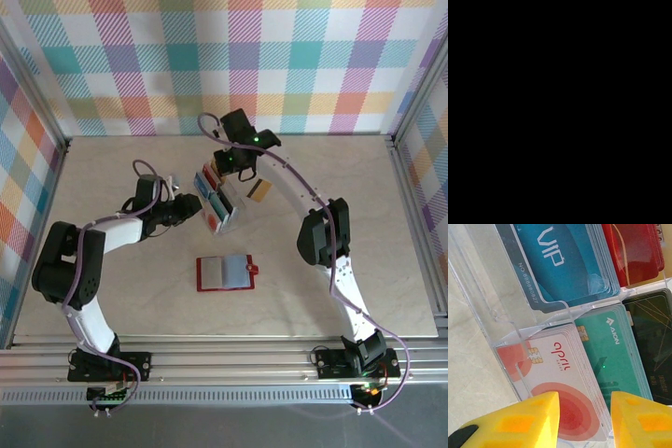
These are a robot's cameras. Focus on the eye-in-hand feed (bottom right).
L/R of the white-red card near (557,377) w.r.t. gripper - Left
